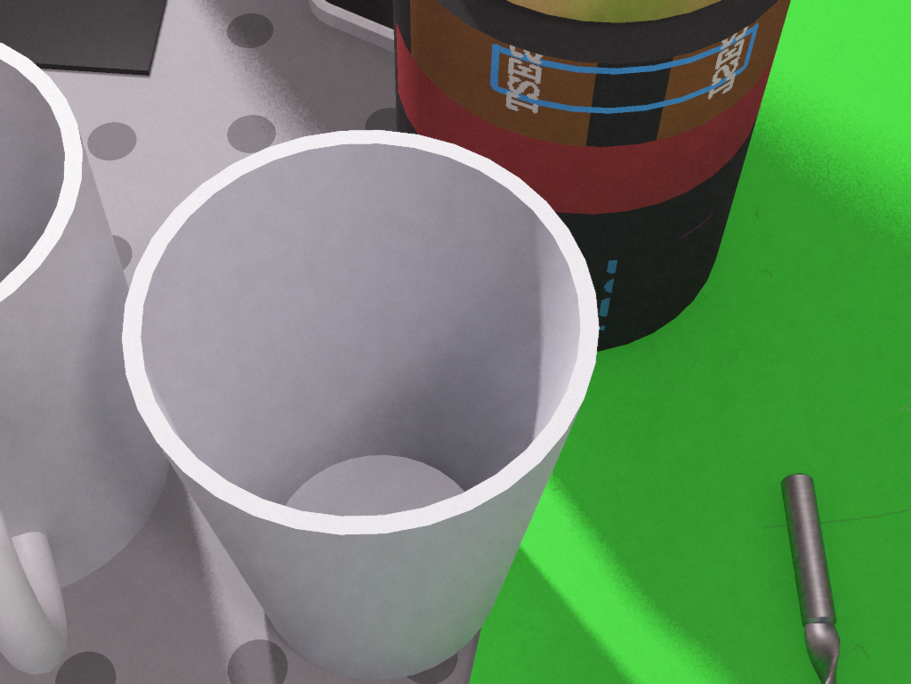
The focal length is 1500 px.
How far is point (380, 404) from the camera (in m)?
0.33
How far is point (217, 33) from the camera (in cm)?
41.5
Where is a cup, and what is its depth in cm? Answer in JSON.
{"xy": [364, 382], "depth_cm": 31.8}
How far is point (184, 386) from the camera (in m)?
0.27
